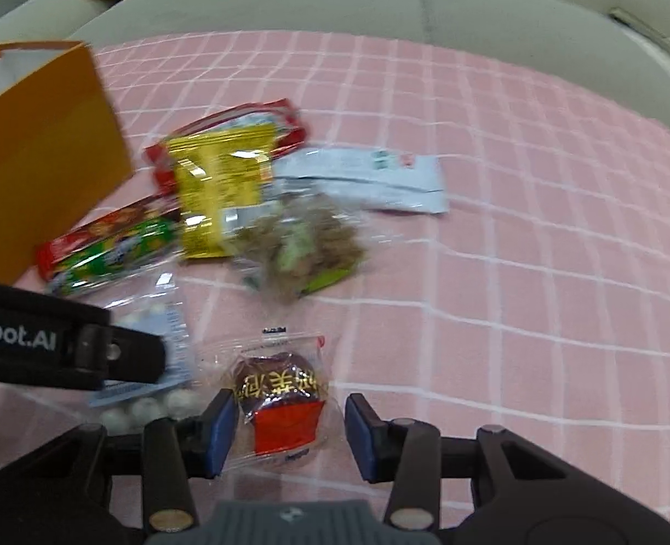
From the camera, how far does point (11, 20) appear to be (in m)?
0.59

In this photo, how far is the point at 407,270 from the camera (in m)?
0.23

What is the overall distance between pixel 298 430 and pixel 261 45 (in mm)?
441

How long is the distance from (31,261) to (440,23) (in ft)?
1.93

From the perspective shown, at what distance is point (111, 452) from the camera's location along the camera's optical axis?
7.5 cm

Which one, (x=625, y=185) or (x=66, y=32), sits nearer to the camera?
(x=625, y=185)

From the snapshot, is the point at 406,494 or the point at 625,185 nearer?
the point at 406,494

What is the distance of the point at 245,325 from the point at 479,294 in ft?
0.42

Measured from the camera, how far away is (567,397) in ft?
0.59

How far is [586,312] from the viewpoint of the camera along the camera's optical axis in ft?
0.69

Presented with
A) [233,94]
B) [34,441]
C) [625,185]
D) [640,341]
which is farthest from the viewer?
[233,94]

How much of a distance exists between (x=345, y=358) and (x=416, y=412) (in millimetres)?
42

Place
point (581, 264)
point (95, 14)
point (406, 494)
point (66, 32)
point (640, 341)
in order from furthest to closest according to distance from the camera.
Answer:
point (95, 14)
point (66, 32)
point (581, 264)
point (640, 341)
point (406, 494)

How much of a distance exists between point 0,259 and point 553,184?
39.8cm

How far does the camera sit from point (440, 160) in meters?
0.29

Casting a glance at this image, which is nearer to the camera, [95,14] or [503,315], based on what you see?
[503,315]

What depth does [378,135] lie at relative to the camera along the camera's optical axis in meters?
0.30

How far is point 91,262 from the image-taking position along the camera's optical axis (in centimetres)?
20.8

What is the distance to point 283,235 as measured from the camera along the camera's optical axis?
19.4 centimetres

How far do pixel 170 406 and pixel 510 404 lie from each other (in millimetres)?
160

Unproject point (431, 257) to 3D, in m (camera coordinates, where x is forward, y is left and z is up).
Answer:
(0.231, -0.056, 0.009)

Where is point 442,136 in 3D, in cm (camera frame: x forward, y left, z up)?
(30.7, -8.7, 10.8)

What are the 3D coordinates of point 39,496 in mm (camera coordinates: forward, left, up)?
(48, 49, -37)
